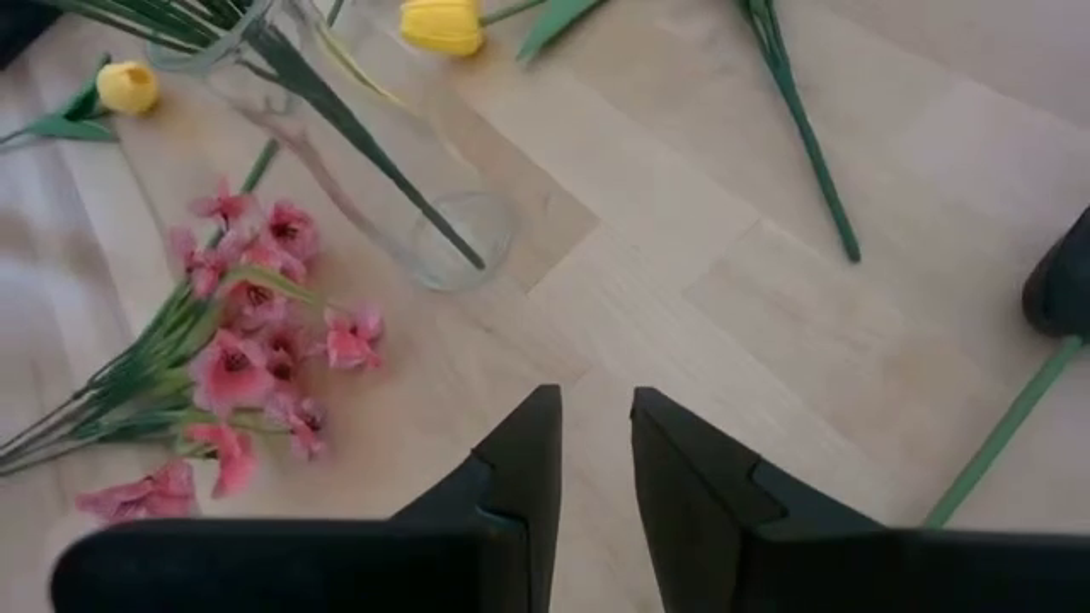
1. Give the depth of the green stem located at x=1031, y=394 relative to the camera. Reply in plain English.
About 17.2 cm from the camera.
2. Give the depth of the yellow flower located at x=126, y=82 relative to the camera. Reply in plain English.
About 37.6 cm from the camera.
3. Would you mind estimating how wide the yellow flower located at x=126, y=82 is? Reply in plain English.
I'd put it at 4.1 cm.
